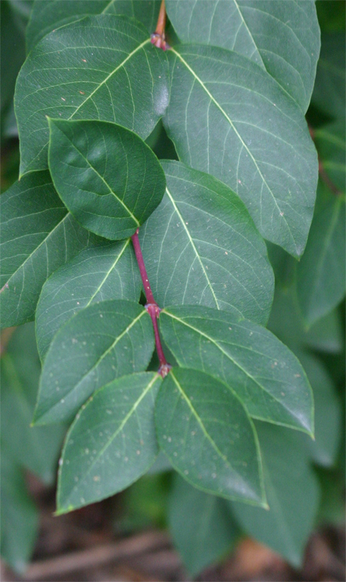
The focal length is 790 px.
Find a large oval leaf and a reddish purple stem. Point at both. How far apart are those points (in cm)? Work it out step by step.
Large oval leaf: pixel (245, 138), depth ≈ 24.6 cm
Reddish purple stem: pixel (151, 305), depth ≈ 23.2 cm
Offset in the image plane ≈ 5.9 cm
Depth offset = 24.6 − 23.2 = 1.4 cm
Distance = √(offset in the image plane² + depth offset²) = √(5.9² + 1.4²) = 6.1 cm
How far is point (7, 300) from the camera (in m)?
0.240
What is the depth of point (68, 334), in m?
0.210
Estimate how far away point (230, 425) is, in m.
0.206
